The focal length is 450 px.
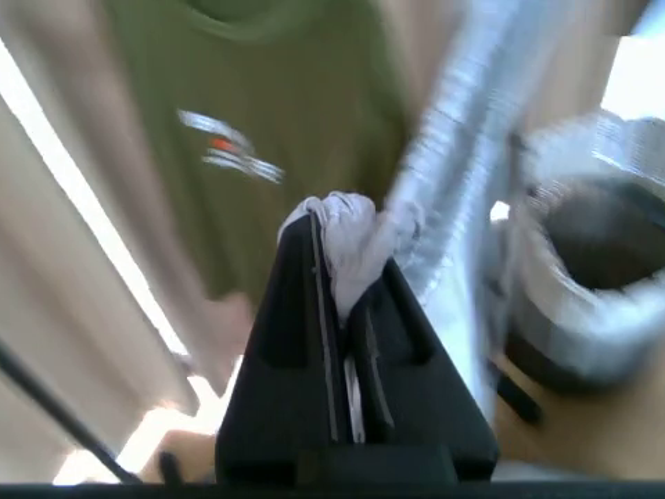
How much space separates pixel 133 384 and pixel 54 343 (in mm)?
203

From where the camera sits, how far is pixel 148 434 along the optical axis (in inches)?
38.50

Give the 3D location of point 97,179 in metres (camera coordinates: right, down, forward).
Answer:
(-0.328, -0.098, 0.601)

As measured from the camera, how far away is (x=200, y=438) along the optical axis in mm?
1015

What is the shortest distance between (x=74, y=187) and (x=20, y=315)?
0.234 m

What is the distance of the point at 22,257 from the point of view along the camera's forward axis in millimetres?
599

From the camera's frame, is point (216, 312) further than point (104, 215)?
Yes

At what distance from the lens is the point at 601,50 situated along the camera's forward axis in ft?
3.438

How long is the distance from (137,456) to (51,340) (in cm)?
41.2

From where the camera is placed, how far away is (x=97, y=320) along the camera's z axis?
0.725 m

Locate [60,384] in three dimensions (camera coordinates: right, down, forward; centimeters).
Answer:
(-48.7, 24.2, 76.2)

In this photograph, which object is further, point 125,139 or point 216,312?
point 216,312

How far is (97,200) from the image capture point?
61.8 centimetres

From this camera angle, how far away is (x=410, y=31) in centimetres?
75.3

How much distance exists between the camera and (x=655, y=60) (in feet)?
3.579

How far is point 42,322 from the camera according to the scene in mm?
679

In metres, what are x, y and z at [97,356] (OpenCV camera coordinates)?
(-0.422, 0.192, 0.771)

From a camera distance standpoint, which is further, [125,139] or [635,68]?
[635,68]

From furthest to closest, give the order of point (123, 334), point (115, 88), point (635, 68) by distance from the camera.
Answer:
point (635, 68)
point (123, 334)
point (115, 88)

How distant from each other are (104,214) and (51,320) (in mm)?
208

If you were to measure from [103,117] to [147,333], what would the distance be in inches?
16.31

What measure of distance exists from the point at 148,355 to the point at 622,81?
126.9cm

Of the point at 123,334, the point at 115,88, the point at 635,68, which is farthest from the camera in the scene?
the point at 635,68
